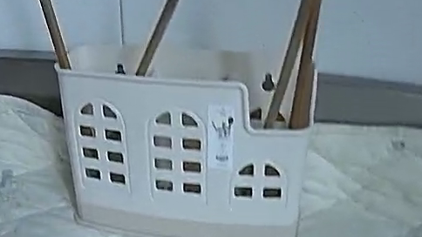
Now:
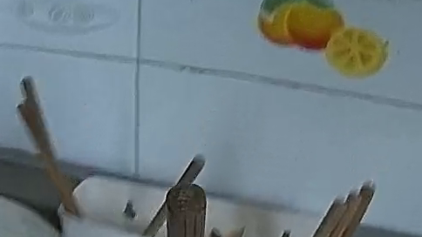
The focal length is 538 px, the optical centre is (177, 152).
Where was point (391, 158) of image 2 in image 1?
[357, 4]
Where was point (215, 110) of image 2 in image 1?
out of view
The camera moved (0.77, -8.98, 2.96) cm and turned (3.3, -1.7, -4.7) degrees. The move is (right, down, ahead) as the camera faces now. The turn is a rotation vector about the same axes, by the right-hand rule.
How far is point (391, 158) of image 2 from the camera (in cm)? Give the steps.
Match in image 1: (357, 4)
Lens distortion: too large to triangulate
Estimated depth ≈ 39.9 cm
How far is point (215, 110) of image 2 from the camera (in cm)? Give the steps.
Match in image 1: out of view, so can't triangulate
Estimated depth ≈ 43.8 cm
